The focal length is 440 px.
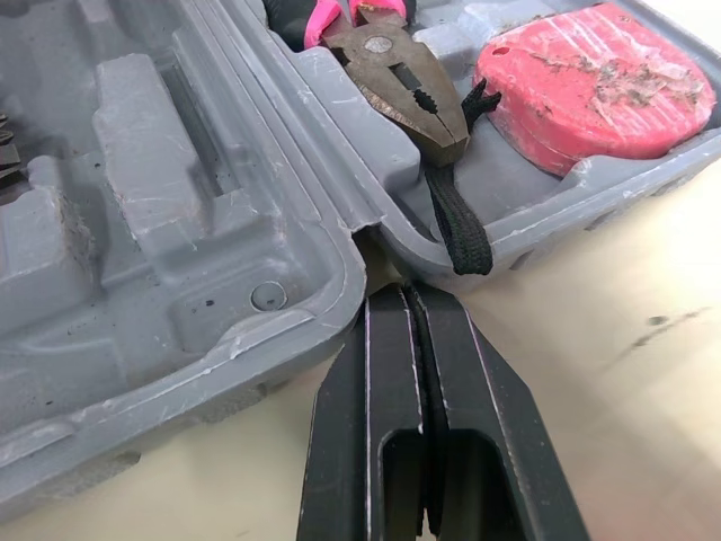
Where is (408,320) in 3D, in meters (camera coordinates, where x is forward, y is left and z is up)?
(0.083, -0.009, -0.009)

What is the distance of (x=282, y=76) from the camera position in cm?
11.6

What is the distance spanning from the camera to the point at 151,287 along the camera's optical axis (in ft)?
0.320

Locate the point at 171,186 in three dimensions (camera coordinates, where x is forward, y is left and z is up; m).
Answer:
(0.101, 0.043, 0.019)

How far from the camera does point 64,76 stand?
0.422 feet

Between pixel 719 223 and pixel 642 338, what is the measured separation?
0.050 metres

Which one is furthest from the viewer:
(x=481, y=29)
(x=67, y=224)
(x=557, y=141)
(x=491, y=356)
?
(x=481, y=29)

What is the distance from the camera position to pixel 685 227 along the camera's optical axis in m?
0.120

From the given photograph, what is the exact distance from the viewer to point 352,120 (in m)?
0.109

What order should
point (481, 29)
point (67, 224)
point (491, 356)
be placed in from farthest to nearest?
point (481, 29)
point (67, 224)
point (491, 356)

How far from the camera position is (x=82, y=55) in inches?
5.27

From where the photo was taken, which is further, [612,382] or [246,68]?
[246,68]

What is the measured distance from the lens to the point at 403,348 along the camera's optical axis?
74mm

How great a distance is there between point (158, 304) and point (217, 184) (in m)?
0.032

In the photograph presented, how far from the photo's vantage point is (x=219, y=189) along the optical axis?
105 mm

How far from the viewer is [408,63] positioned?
12.5 cm

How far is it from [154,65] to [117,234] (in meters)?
0.052

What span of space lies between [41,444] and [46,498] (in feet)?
0.036

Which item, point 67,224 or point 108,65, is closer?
point 67,224

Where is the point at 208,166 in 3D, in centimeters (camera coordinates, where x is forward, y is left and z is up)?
(11.0, 3.8, 2.6)

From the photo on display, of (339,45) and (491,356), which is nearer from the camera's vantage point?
(491,356)

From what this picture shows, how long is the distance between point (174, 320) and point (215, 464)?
0.103 feet

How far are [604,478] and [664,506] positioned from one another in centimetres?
1.1
